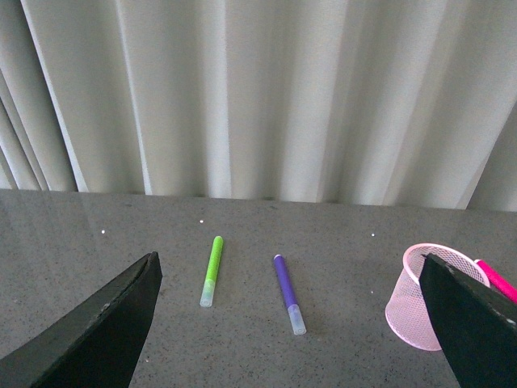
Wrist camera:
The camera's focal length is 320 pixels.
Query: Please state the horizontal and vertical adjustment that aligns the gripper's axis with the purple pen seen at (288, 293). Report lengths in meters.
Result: 0.034 m right, then 0.262 m down.
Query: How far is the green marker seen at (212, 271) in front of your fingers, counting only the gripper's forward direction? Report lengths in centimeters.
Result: 27.7 cm.
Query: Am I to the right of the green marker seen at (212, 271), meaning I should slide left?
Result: Yes.
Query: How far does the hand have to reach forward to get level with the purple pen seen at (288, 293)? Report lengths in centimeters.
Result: 23.8 cm.
